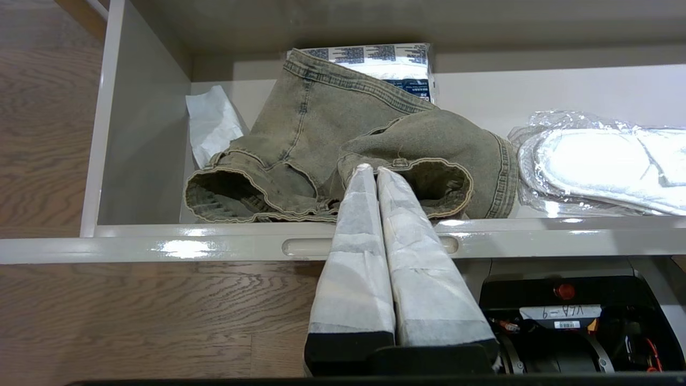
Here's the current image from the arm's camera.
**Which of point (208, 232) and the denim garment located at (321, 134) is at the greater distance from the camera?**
denim garment located at (321, 134)

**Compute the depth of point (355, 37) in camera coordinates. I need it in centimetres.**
47.2

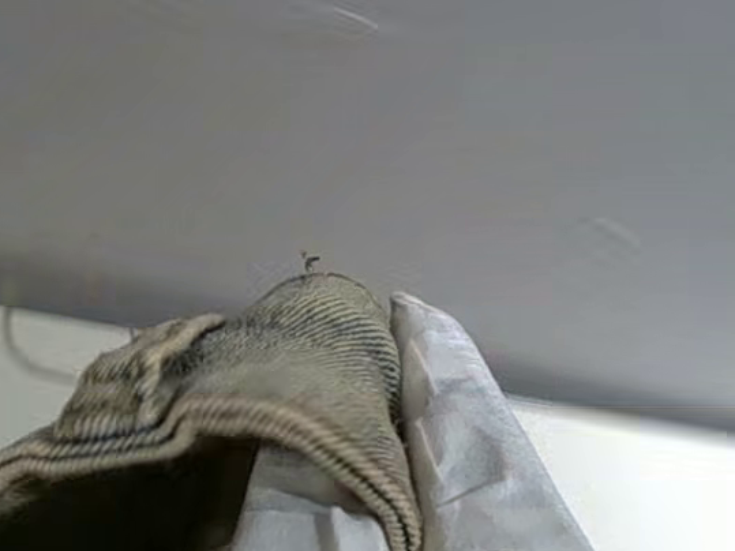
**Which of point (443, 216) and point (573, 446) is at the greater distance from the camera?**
point (573, 446)

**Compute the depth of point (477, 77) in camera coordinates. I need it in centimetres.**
33.6

